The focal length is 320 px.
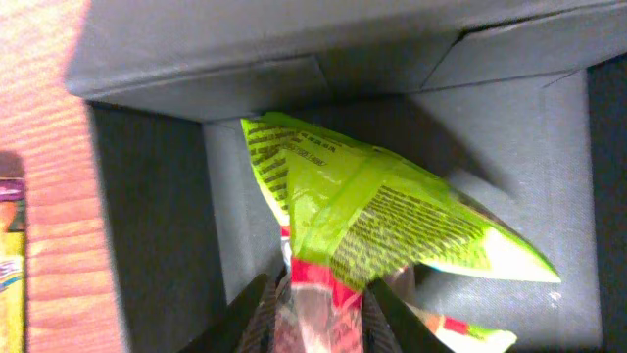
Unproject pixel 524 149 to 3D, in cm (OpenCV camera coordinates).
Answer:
(10.2, -1.4, 15.4)

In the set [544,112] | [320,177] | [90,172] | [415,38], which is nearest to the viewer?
[415,38]

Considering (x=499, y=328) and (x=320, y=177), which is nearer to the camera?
(x=320, y=177)

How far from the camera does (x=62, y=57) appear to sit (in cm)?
18.9

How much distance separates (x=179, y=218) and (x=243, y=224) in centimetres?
3.7

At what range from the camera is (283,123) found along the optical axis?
0.459 ft

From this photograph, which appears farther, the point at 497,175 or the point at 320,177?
the point at 497,175

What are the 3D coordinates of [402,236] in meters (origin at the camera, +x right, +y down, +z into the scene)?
(0.027, 0.019, 0.100)

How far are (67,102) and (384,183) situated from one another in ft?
0.653

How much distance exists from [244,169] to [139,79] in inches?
3.29

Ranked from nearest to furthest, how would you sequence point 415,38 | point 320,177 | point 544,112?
point 415,38
point 320,177
point 544,112

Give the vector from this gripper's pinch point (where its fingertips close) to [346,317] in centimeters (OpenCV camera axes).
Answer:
(1.0, 0.7, -0.3)

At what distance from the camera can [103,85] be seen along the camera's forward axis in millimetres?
100

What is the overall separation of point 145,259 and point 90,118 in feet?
0.190

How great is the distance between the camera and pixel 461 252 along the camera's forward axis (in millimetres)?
102

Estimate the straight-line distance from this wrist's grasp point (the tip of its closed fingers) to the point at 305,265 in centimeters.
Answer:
0.8

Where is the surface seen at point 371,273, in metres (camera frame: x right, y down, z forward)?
(0.017, 0.028, 0.094)

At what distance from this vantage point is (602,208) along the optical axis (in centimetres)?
14.6

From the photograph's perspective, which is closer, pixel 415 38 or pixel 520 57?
pixel 415 38

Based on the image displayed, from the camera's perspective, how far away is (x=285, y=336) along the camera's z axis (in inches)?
3.86

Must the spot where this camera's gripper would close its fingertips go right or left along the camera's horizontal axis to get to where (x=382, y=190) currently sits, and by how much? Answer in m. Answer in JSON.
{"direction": "right", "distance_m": 0.024}

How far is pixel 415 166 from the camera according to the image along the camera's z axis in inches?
4.90

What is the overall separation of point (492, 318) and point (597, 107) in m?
0.112

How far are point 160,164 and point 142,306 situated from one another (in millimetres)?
59

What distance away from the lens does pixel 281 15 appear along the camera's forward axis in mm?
88

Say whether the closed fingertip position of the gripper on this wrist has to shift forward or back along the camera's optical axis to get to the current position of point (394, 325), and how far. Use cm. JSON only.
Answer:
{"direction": "back", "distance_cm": 3.2}

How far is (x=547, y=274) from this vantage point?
10.6 centimetres
